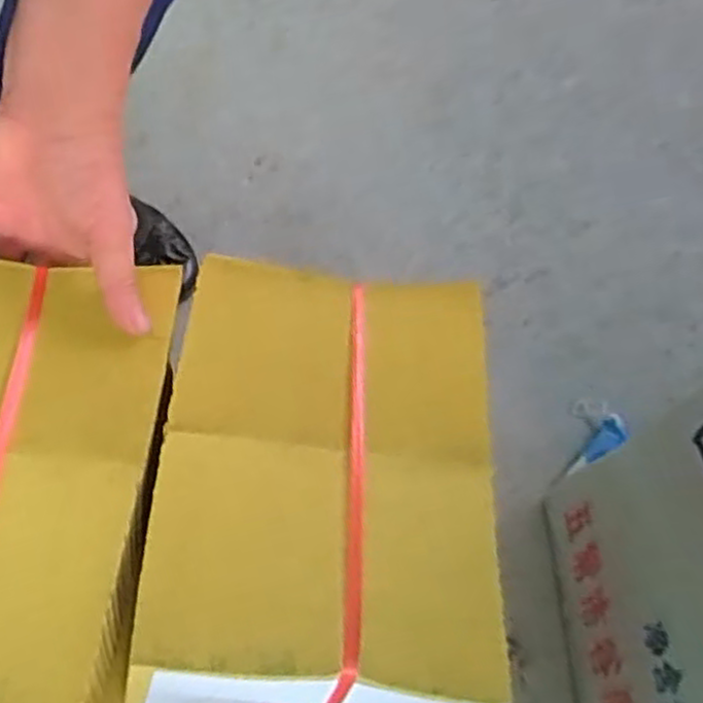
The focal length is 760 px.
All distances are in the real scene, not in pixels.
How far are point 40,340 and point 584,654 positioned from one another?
1.419 feet

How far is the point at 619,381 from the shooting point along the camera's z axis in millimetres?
730

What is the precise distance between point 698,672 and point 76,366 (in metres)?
0.38

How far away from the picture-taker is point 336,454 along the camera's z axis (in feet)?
1.26

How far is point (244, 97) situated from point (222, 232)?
19.4 centimetres

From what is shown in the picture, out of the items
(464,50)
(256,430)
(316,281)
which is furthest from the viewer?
(464,50)

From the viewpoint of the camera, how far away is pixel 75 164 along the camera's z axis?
13.91 inches

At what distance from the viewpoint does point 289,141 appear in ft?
2.60

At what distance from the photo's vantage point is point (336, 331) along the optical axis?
1.362 feet

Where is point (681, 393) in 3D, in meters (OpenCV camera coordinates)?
(0.285, 0.033, 0.754)

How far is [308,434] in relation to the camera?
0.39 m

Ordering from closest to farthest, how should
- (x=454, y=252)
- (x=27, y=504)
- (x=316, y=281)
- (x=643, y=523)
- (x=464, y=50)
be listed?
(x=27, y=504) → (x=316, y=281) → (x=643, y=523) → (x=454, y=252) → (x=464, y=50)

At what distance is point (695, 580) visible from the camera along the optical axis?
49.9 centimetres

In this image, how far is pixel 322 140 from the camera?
807 millimetres

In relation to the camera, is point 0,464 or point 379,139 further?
point 379,139

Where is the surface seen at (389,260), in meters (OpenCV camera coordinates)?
(0.032, -0.091, 0.761)

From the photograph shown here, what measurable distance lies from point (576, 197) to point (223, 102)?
0.38 meters

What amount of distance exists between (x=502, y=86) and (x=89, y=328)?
2.176ft

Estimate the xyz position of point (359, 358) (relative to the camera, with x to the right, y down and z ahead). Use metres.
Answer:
(0.002, 0.002, 0.411)

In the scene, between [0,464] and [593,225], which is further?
[593,225]

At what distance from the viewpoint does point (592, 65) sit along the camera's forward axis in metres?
0.95

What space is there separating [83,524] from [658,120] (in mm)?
813

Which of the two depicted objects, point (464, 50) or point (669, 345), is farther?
point (464, 50)
